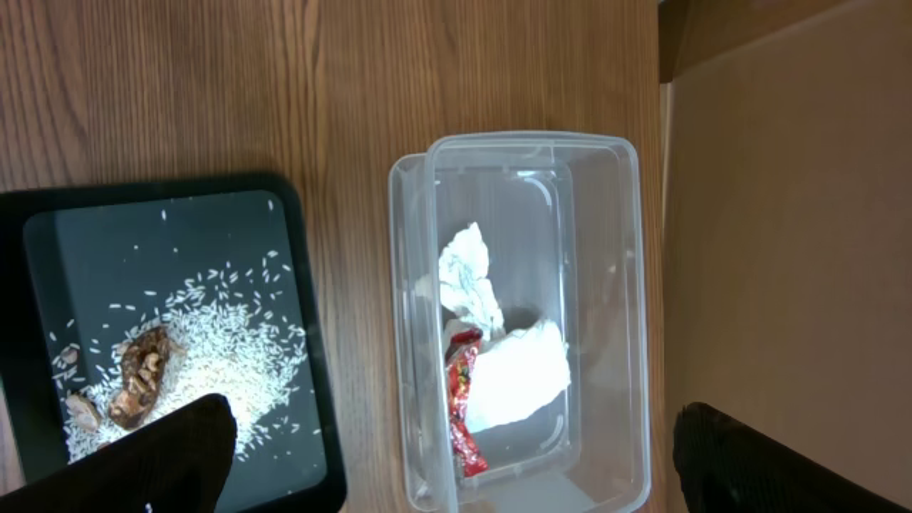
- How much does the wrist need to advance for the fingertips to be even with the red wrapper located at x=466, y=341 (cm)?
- 24.0 cm
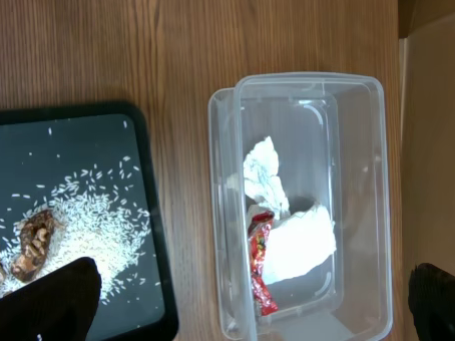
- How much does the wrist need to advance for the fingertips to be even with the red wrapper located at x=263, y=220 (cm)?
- 23.9 cm
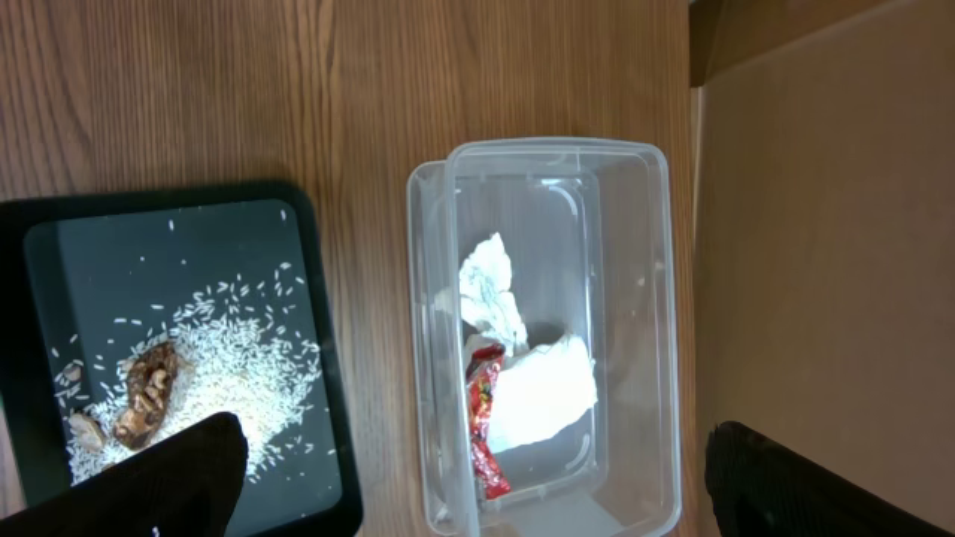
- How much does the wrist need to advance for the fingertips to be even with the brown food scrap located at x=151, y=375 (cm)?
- 18.5 cm
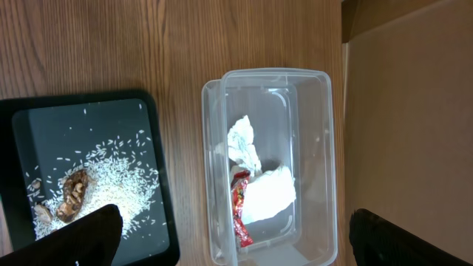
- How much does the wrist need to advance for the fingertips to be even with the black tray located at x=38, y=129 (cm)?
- 21.4 cm
